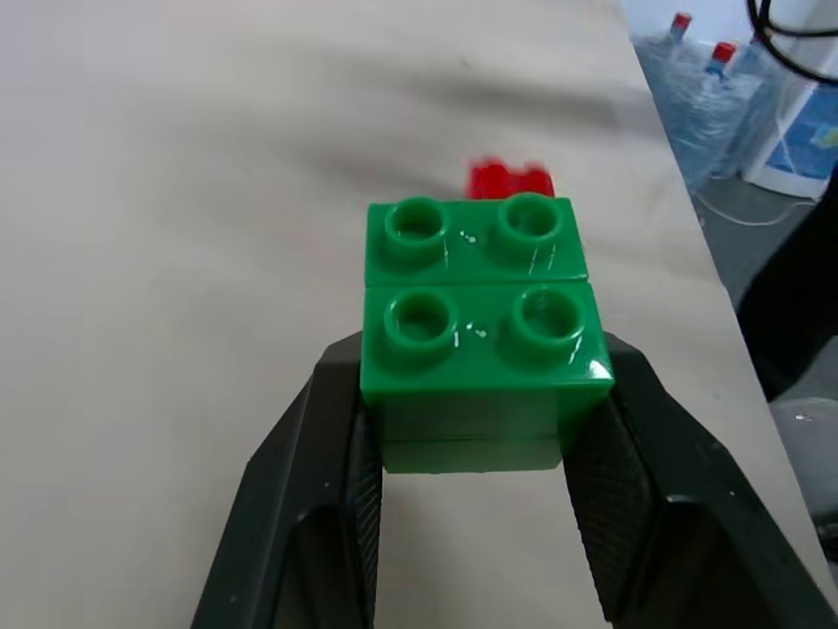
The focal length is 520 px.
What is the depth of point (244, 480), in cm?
6.4
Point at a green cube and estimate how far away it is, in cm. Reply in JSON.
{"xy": [477, 328], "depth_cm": 7.3}
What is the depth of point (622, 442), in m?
0.066
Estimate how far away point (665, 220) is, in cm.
25.5
